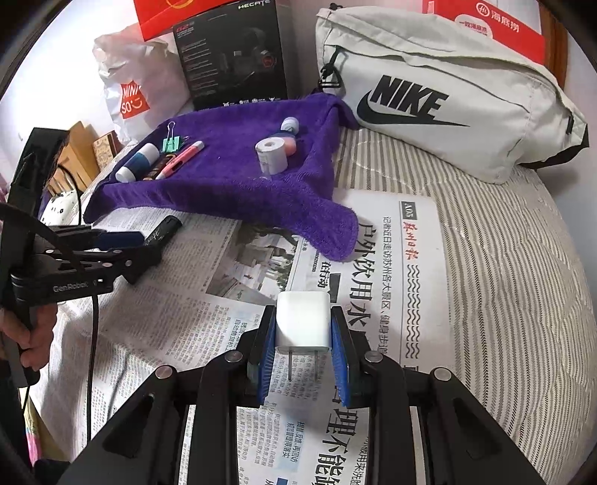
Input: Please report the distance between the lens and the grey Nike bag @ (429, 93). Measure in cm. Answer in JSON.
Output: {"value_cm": 18.5}
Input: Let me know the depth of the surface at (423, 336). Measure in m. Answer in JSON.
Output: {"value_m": 0.122}
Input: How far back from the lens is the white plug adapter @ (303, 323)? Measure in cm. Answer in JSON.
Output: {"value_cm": 10.3}
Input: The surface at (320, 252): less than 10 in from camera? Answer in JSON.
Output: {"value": true}
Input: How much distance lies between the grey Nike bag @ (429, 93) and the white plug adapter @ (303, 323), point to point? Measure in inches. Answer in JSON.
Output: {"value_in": 10.3}
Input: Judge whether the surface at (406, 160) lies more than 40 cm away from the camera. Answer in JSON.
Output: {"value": false}
